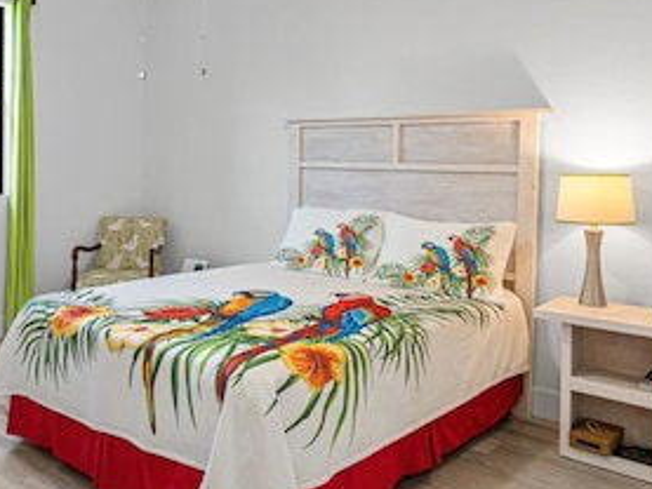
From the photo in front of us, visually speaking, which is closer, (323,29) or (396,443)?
(396,443)

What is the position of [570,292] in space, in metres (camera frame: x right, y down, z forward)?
(1.17, 0.21, 3.70)

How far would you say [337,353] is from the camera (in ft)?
8.31

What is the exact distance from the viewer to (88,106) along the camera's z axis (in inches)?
197

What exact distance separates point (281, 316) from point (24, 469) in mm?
1226

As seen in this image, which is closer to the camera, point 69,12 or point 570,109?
point 570,109

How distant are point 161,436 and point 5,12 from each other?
3.45 m

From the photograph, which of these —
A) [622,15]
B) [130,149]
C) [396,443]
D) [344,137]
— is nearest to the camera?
[396,443]

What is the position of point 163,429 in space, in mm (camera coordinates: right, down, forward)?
(-573, 627, 2439)

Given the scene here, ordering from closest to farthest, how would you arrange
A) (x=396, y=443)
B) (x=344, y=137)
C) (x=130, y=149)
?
1. (x=396, y=443)
2. (x=344, y=137)
3. (x=130, y=149)

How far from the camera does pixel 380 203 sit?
421cm

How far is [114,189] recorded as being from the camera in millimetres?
5305

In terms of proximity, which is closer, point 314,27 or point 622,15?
point 622,15

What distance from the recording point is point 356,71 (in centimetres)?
432

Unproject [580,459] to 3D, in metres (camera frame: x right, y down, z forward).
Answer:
(1.07, 0.91, 3.36)

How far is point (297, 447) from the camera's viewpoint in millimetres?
2295

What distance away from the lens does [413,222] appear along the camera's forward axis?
387 centimetres

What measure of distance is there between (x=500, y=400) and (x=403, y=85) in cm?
180

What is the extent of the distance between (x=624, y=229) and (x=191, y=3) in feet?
11.0

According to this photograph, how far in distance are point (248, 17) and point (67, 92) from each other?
1.44 m

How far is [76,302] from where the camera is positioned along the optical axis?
303 cm

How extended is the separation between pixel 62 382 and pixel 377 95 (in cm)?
249

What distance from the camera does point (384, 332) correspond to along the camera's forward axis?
2809 mm
